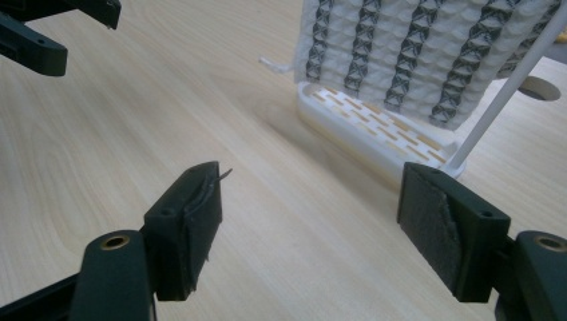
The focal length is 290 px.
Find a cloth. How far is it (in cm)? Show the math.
Position in the image: (413, 55)
Edges: (294, 64), (515, 64)
Span in pixels = 515 − 294 = 221 px
Real span ≈ 14.5 cm
Depth = focal length × real span ÷ span in pixels = 290 × 14.5 ÷ 221 = 19.0 cm
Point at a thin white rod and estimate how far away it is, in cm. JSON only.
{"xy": [536, 50], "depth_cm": 15.2}
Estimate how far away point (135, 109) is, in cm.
30.0
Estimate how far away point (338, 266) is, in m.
0.200
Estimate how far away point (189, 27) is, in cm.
41.3
